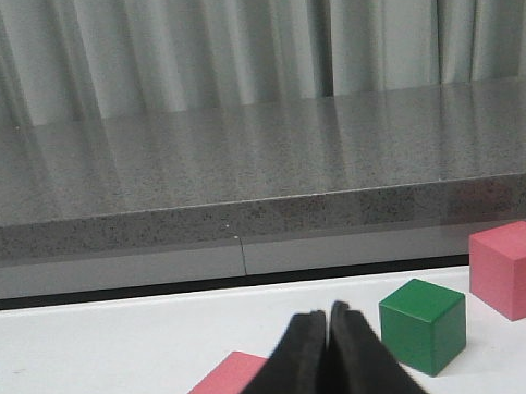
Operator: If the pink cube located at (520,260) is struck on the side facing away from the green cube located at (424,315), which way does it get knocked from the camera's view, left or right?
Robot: left
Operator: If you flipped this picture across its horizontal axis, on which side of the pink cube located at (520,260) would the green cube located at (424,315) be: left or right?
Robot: left
